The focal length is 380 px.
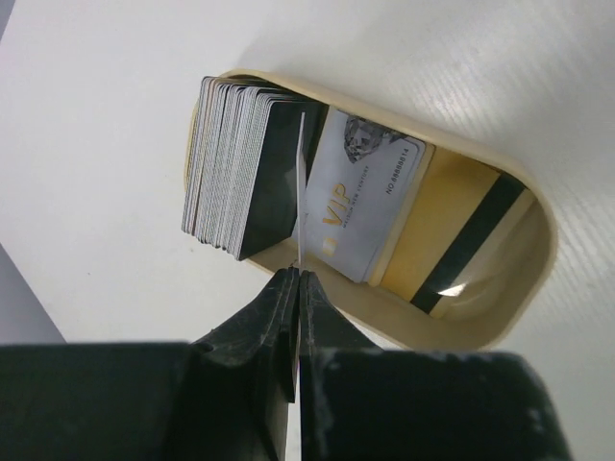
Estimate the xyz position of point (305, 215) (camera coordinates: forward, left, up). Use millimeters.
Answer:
(222, 1, 9)

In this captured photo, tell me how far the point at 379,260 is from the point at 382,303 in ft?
0.078

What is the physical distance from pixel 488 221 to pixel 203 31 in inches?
7.78

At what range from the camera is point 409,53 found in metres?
0.180

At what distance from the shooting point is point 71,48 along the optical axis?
28.3cm

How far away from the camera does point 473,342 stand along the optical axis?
182 millimetres

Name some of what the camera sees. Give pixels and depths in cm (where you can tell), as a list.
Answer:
- tan oval tray (480, 327): 18.6 cm
- thin card (301, 192)
- silver VIP card (363, 197): 20.0 cm

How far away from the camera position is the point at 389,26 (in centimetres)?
18.1

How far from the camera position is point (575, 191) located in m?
0.168

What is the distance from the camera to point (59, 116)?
316mm

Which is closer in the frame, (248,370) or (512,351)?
(248,370)

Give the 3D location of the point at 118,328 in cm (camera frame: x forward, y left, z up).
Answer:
(38.9, 19.7, -10.3)

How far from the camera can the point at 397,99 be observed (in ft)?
0.623

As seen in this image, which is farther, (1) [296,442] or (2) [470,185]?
(2) [470,185]

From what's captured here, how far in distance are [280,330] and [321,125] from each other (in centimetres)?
14.0

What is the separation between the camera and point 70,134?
0.316m

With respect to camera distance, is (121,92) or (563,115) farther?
(121,92)

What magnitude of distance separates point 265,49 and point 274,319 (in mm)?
175
